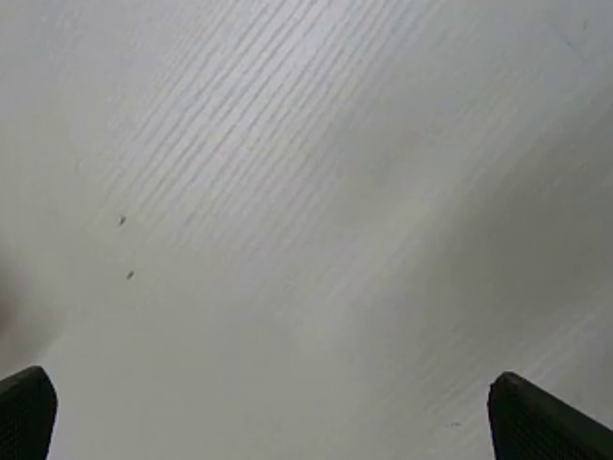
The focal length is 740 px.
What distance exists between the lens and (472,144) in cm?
24.6

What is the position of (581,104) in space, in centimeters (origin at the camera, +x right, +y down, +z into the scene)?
(8.6, -3.9, 23.5)

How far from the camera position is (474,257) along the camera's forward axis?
25.4 centimetres

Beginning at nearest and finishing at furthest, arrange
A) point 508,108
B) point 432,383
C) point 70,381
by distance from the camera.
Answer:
point 508,108
point 432,383
point 70,381

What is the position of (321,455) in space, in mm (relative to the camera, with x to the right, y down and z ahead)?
(6, 90, 289)

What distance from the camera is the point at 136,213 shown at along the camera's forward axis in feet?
0.941

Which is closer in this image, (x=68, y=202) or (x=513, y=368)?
(x=513, y=368)

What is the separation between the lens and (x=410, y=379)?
27.1 cm

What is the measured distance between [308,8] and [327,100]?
3.0 cm

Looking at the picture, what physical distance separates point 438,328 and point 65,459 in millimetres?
182

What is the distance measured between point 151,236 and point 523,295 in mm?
140

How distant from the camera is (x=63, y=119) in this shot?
0.286 meters

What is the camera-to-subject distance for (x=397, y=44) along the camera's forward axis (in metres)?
0.246

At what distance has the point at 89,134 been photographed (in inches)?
11.19

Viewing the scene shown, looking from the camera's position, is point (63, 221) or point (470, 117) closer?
point (470, 117)

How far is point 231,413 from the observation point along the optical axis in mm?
296

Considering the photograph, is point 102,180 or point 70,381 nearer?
point 102,180

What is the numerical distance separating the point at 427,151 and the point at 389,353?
0.075 meters

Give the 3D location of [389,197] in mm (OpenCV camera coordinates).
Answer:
(29, -11, 258)

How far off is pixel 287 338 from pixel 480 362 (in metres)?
0.072

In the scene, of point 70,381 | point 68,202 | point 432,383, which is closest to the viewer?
point 432,383

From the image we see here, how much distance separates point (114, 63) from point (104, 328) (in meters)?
0.106

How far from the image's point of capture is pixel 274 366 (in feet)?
0.936
